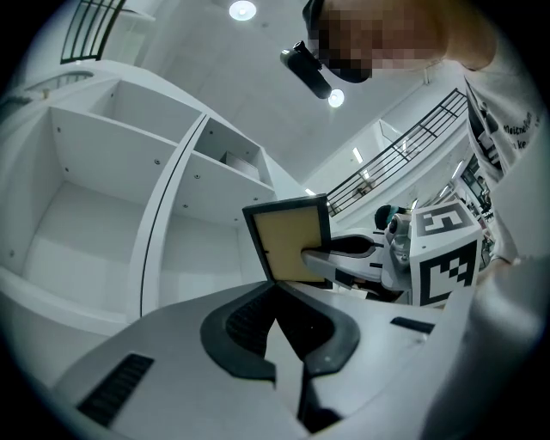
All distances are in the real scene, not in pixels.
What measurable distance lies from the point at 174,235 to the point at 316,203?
0.425 metres

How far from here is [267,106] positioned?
2101mm

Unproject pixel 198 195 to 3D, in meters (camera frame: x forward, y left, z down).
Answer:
(0.347, 0.229, -0.071)

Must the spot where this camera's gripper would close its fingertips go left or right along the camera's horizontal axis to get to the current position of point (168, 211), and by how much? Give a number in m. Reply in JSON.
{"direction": "left", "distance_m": 0.168}

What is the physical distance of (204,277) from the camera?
35.4 cm

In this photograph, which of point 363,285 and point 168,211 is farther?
point 168,211

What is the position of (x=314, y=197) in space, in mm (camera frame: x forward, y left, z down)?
(140, -44, -25)

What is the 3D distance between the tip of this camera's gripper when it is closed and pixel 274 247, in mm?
79

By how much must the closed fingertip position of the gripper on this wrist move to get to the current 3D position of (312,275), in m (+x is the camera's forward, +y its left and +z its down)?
(0.076, -0.048, 0.033)

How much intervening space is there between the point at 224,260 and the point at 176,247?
16.6 cm

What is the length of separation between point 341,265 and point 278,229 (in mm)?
88

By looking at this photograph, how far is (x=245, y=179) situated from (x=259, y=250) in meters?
0.223

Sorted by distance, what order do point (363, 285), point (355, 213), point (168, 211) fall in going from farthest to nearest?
point (355, 213) → point (168, 211) → point (363, 285)

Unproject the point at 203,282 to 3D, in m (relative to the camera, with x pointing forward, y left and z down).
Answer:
(0.343, 0.220, 0.191)

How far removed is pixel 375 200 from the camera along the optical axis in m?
3.232

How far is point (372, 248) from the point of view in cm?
13.2

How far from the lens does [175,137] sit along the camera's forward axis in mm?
433

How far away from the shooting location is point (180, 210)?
377 millimetres

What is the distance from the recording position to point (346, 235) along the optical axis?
16.6 cm

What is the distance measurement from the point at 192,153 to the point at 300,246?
0.301 meters

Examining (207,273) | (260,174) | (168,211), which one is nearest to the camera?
(168,211)

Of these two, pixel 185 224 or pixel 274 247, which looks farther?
pixel 185 224

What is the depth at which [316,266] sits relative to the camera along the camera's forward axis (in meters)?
0.145

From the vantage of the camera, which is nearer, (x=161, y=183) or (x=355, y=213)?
(x=161, y=183)

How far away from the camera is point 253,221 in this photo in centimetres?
18.0

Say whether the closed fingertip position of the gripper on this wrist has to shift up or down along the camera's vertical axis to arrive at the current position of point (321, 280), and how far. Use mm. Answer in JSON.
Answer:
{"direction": "down", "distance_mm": 42}

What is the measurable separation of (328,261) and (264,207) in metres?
0.101
